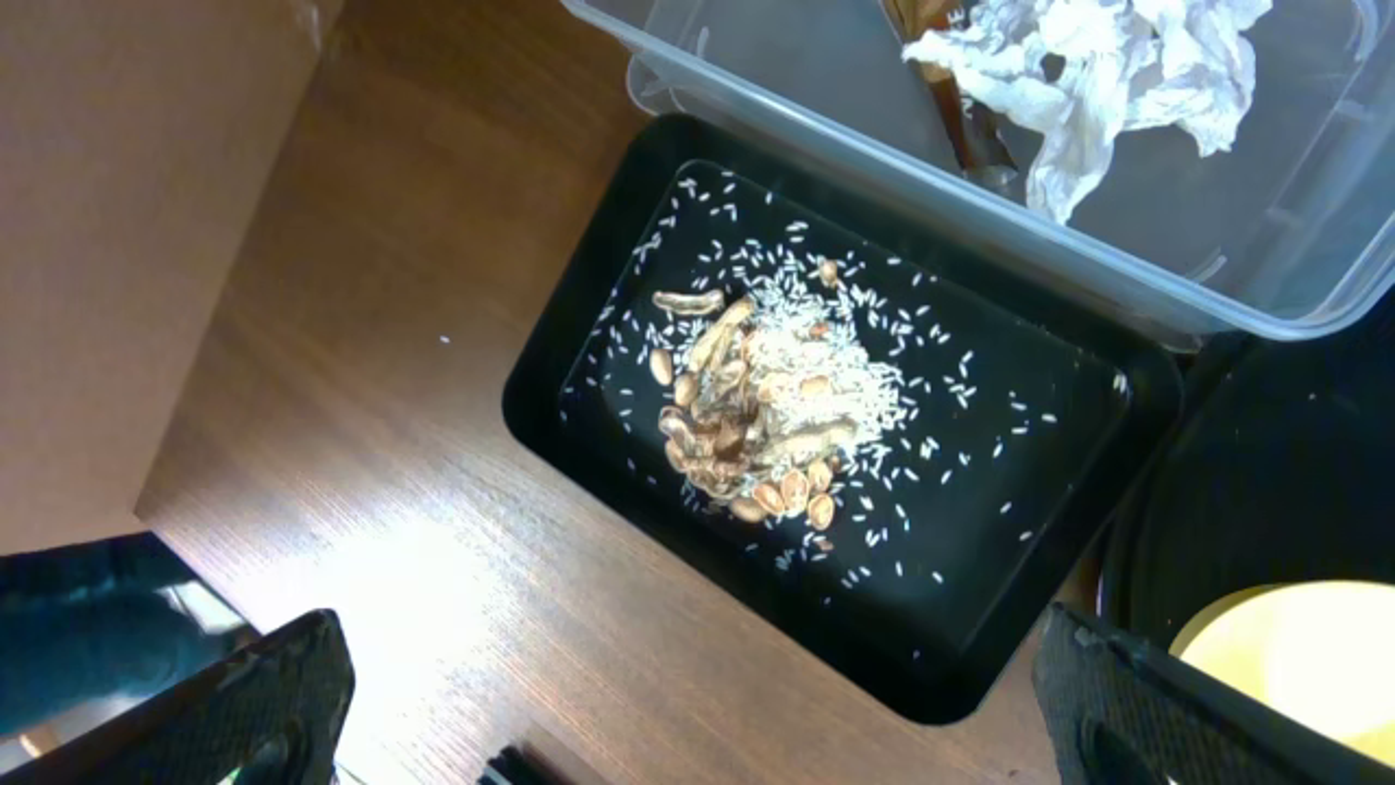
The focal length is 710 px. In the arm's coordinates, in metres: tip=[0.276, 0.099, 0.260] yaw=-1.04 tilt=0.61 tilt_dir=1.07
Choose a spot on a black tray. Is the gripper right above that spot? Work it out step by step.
Black tray: pixel (918, 631)
Spot straight below the gripper: (880, 493)
Offset right in the picture ≈ 0.018 m
Offset up in the picture ≈ -0.065 m
Picture right, in the arm's axes = (cos(yaw), sin(yaw)) = (cos(-1.04), sin(-1.04)) = (0.506, -0.862)
Picture up, in the arm's axes = (-sin(yaw), cos(yaw)) = (0.862, 0.506)
Move = offset right × picture right + offset up × picture up = 0.018 × (0.506, -0.862) + (-0.065) × (0.862, 0.506) = (-0.047, -0.048) m
Goal = tip + move = (0.276, 0.099) + (-0.047, -0.048) = (0.229, 0.051) m
Length of the move = √((-0.047)² + (-0.048)²) = 0.067 m
Lined up (within 0.02 m)? 0.067 ≥ 0.02, so no
